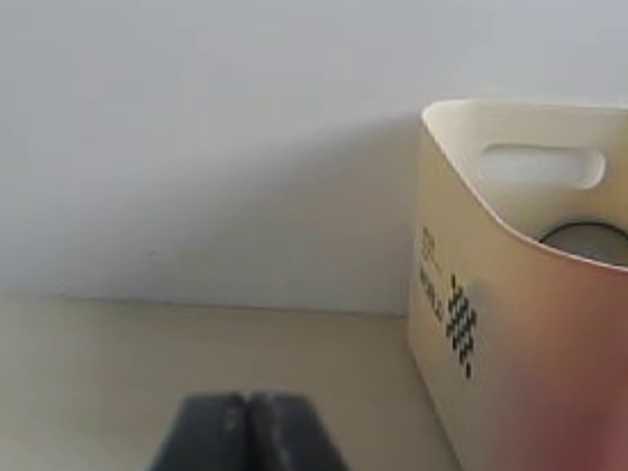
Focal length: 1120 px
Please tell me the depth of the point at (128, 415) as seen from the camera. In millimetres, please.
576 millimetres.
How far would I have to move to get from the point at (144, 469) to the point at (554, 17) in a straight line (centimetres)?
33.2 centimetres.
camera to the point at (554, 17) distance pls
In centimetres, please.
63.1 centimetres.
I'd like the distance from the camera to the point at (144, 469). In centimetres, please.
53.3 centimetres.
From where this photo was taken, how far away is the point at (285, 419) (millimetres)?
110 millimetres.
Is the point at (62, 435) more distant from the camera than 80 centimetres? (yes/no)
No.
